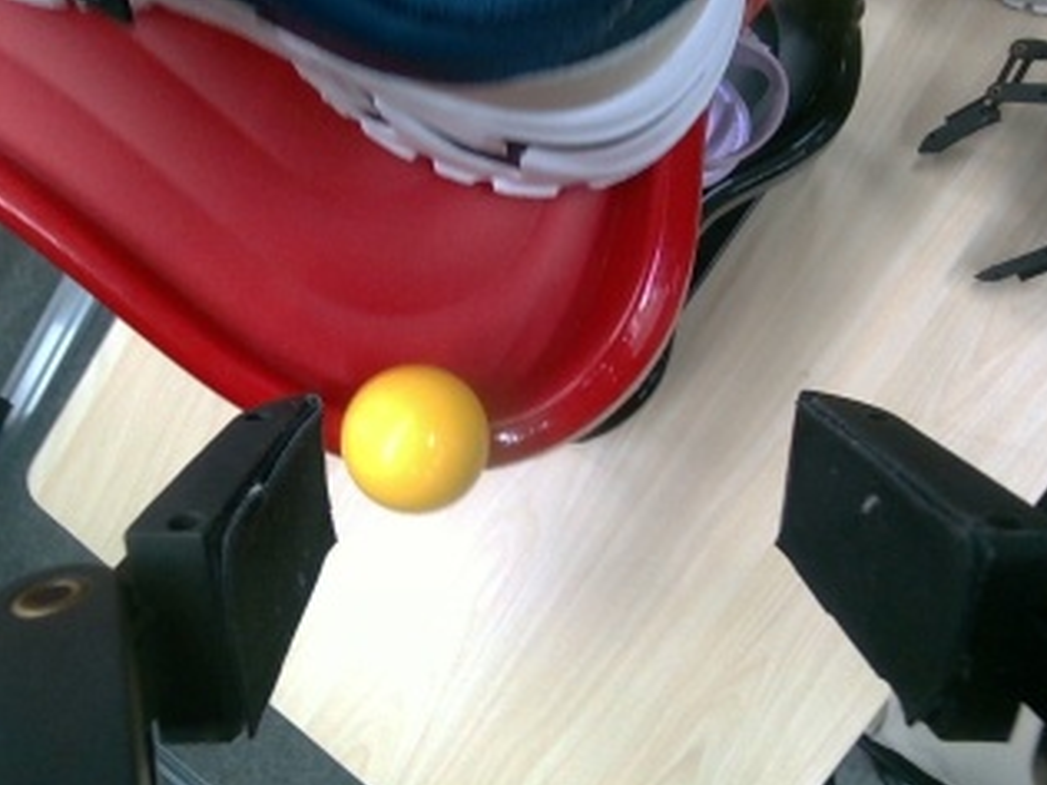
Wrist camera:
What's the z-distance of the yellow knob from the camera (inches)? Roughly is fine. Write numbers in words.
Six inches.
Would a 1.9 inches slot accommodate the yellow knob widthwise? True or false?
True.
